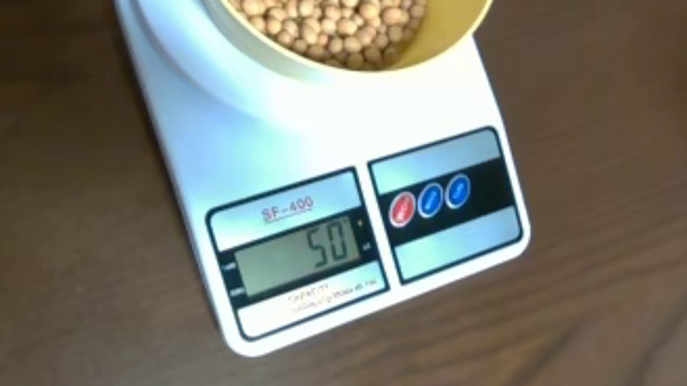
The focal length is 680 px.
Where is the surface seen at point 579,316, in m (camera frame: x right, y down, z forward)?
(0.117, 0.061, 0.340)

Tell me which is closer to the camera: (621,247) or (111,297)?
(111,297)

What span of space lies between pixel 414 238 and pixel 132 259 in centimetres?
12.0

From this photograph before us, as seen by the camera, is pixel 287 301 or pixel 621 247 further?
pixel 621 247

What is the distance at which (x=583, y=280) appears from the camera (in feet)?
1.13

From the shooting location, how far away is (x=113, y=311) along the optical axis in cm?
26.5

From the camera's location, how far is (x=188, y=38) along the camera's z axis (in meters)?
0.25

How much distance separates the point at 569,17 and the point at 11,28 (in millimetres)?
275

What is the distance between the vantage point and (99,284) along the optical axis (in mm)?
265

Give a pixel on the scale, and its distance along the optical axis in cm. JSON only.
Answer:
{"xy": [343, 136], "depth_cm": 28.7}

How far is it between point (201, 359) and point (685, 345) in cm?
25.3

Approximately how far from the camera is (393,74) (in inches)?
9.25

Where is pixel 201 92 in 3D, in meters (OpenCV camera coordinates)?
(-0.057, -0.040, 0.271)

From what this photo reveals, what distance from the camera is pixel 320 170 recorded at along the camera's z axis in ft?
0.93

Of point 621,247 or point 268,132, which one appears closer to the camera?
point 268,132

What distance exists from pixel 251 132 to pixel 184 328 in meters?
0.09

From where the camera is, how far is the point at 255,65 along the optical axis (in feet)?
0.82

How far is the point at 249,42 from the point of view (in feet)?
0.76
